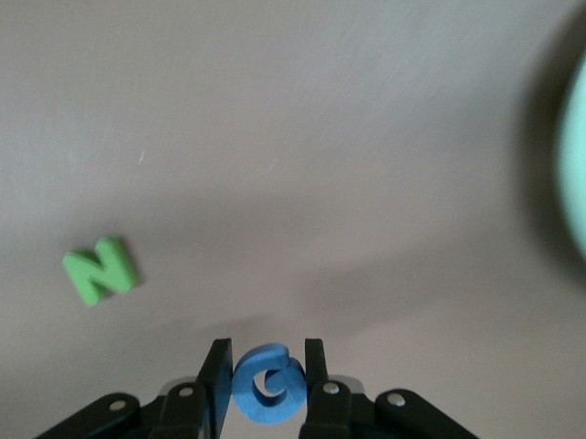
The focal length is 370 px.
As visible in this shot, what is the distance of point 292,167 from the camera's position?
202mm

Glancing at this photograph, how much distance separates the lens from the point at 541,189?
0.206 metres

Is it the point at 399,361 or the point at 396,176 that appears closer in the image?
the point at 396,176

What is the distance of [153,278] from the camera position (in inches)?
8.43

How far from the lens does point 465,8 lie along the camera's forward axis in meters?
0.188

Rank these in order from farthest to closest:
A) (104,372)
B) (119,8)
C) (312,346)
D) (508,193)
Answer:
(104,372), (508,193), (119,8), (312,346)

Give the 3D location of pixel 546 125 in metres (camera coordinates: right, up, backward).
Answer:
(0.136, 0.050, -0.199)

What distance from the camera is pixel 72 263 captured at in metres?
0.203

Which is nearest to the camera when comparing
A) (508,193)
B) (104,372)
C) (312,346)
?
(312,346)

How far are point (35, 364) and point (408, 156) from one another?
0.253m

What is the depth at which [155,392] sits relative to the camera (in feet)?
0.754

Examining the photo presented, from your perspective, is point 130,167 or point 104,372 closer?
point 130,167

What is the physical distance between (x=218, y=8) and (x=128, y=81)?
0.059 meters

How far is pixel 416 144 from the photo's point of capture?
0.659ft

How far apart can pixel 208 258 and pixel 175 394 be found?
0.104m

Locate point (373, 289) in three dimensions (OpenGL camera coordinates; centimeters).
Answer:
(4.7, -4.1, -21.8)

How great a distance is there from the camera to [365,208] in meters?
0.208

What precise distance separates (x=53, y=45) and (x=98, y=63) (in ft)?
0.077

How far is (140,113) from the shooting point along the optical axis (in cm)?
19.5

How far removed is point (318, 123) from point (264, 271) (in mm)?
87

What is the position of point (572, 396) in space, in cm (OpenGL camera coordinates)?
(17.8, -11.2, -23.5)

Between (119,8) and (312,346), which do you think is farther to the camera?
(119,8)

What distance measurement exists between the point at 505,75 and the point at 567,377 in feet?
0.619
